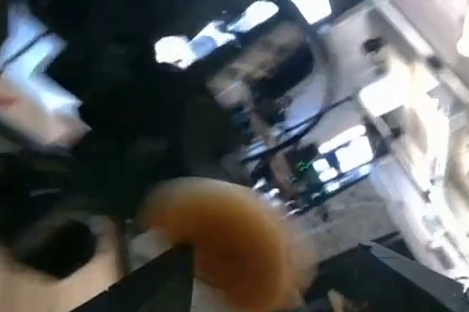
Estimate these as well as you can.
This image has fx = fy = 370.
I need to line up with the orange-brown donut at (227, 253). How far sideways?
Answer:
0.7 inches to the left
